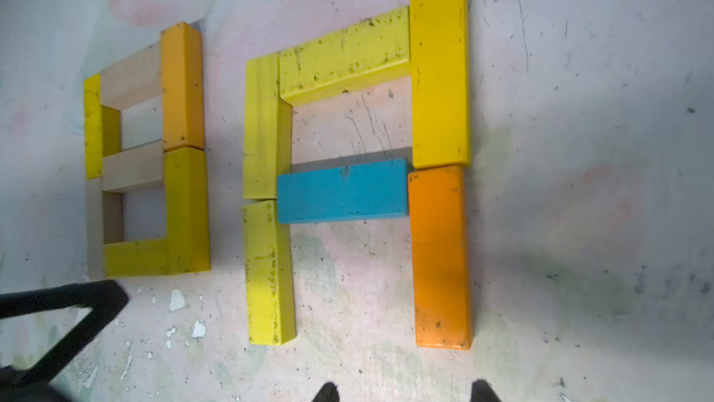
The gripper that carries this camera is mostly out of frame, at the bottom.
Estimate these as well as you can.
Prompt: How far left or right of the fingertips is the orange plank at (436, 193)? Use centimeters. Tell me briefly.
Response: My estimate is 2.0 centimetres to the right.

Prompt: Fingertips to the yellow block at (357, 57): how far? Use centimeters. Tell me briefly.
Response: The gap is 16.9 centimetres.

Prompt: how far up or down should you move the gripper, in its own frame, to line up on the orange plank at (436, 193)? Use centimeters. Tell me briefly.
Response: Jog 3.9 centimetres up.

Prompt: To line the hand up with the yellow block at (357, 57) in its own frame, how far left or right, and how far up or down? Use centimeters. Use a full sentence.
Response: The gripper should go 2.6 centimetres to the left and 10.2 centimetres up.

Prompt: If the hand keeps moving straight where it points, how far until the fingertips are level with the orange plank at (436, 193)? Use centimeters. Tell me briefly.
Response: Approximately 8.0 centimetres.

